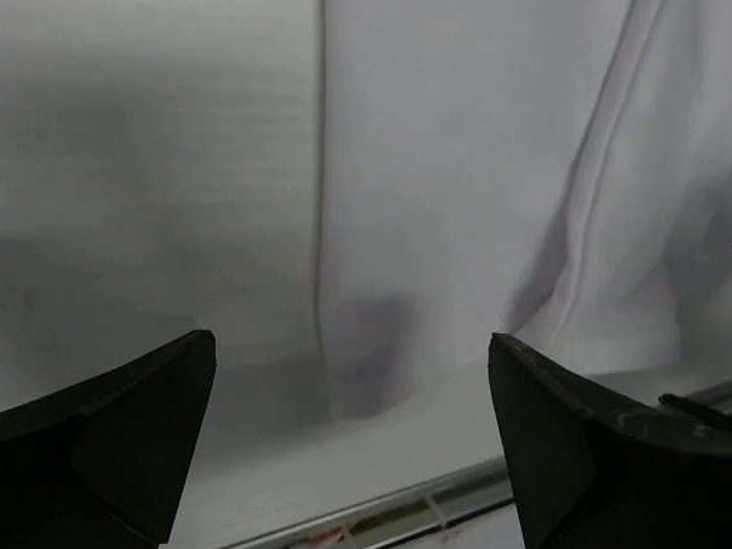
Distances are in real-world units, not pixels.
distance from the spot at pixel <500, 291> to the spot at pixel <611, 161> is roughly 0.070 m
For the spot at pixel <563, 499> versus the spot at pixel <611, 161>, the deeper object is the spot at pixel <611, 161>.
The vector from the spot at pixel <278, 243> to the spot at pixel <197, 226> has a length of 0.026 m.
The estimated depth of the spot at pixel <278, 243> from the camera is 0.160 m.
